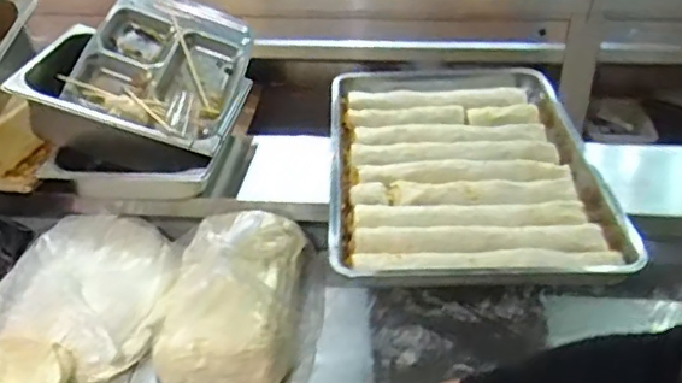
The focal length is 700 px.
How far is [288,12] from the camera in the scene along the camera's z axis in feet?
8.634

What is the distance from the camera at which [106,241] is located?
101.9cm

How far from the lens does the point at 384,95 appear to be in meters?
1.314

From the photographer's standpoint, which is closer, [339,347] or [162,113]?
[339,347]

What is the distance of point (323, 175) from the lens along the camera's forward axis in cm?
129.9

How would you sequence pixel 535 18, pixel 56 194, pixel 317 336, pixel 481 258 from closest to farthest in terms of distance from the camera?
pixel 481 258, pixel 317 336, pixel 56 194, pixel 535 18

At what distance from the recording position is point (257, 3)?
8.465 ft

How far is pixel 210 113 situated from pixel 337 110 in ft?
0.810

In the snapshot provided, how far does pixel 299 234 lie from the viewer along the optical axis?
1.089 metres

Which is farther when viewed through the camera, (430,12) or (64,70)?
(430,12)

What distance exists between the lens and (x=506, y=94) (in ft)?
4.347

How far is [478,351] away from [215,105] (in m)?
0.602

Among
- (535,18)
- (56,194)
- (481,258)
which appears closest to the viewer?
(481,258)

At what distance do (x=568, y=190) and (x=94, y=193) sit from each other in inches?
28.51

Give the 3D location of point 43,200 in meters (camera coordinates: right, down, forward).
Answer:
(-0.483, 0.015, 1.137)

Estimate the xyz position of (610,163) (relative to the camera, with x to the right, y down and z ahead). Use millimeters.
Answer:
(433, -46, 1124)

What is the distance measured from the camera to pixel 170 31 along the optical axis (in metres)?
1.260

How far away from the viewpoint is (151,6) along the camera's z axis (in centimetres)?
127.0

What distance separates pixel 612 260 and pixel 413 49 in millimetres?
1775

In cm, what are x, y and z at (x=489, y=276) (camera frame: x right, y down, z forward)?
(18.8, 10.7, 88.0)

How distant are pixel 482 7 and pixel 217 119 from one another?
156.2 cm

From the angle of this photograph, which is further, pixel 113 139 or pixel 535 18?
pixel 535 18

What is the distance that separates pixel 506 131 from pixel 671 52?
64.23 inches
